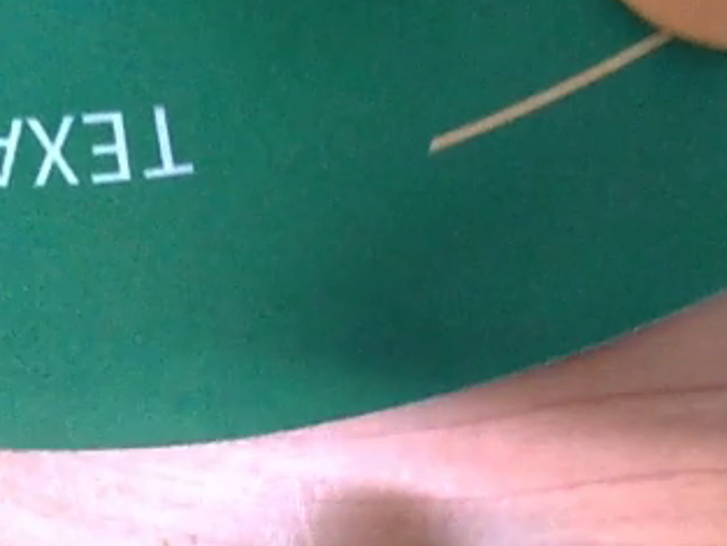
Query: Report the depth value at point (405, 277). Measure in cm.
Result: I'd estimate 13.8 cm.
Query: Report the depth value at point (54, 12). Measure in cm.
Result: I'd estimate 13.7 cm.
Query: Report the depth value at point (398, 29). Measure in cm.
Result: I'd estimate 13.2 cm.
